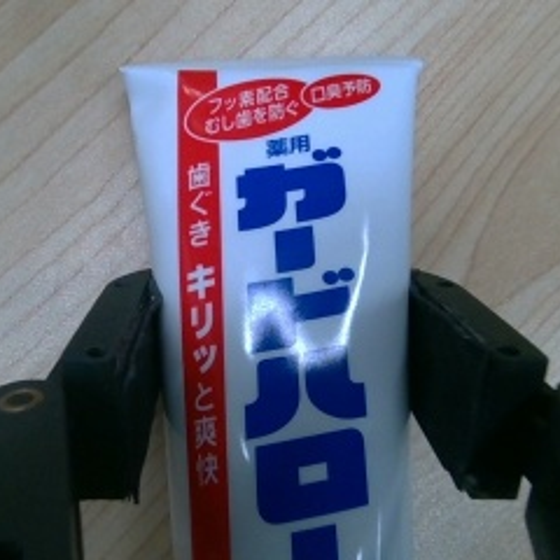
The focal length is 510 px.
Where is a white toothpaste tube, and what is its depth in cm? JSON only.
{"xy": [274, 138], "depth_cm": 9.2}
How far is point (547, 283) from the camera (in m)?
0.114
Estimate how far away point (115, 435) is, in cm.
6.8
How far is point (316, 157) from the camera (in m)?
0.092
